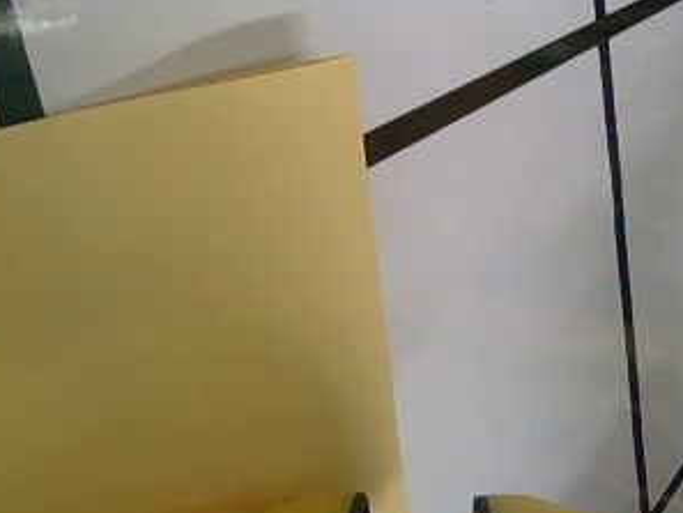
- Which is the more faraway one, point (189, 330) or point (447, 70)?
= point (447, 70)
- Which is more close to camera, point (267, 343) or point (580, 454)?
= point (267, 343)
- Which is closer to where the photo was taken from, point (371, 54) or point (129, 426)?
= point (129, 426)
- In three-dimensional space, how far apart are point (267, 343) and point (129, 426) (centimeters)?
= 1.6
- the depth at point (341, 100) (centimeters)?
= 9.6
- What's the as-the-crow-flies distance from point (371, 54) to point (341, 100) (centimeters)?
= 1.0
